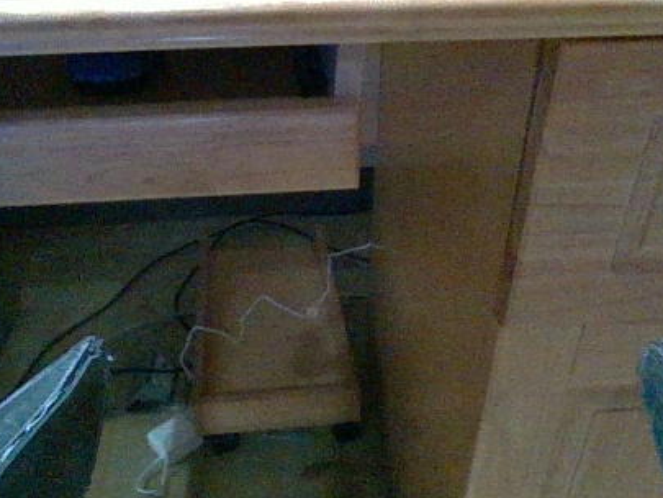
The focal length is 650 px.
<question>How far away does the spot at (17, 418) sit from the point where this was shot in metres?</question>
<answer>0.08</answer>
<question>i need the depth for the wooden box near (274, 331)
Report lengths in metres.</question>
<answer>1.11</answer>
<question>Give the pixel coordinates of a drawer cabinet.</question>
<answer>(658, 308)</answer>
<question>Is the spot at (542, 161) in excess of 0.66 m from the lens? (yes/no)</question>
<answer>No</answer>
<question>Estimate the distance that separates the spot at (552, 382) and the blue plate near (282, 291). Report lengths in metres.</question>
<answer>No blue plate visible</answer>
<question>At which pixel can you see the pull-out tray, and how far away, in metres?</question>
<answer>(69, 154), 0.33 m</answer>
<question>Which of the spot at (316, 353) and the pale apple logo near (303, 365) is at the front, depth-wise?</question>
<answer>Not in this picture</answer>
